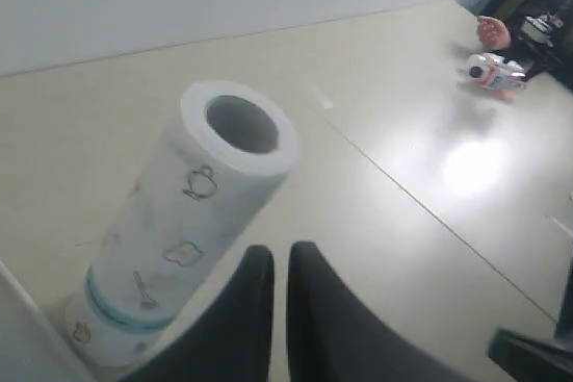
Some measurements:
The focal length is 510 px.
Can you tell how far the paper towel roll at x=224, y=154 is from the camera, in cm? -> 27.5 cm from the camera.
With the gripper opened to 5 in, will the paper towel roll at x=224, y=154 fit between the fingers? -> Yes.
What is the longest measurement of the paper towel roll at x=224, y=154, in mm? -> Maybe 191 mm.
